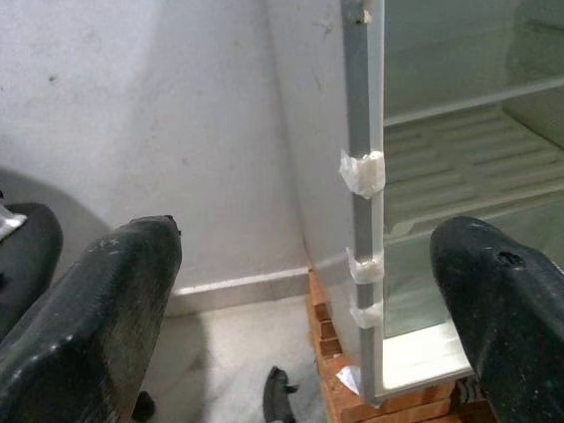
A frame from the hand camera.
Relative to the camera, the point at (25, 150) sits at a depth of 81.0 centimeters.
The point at (64, 36) lies at roughly 69.9 centimeters from the camera.
The point at (32, 102) has a depth from the camera of 75.7 centimeters.
The point at (351, 417) has a depth from the camera of 69.7 centimeters.
The point at (191, 148) sits 84.1 centimeters from the camera.
The range from the camera to the point at (121, 72) is 74.3 centimeters.
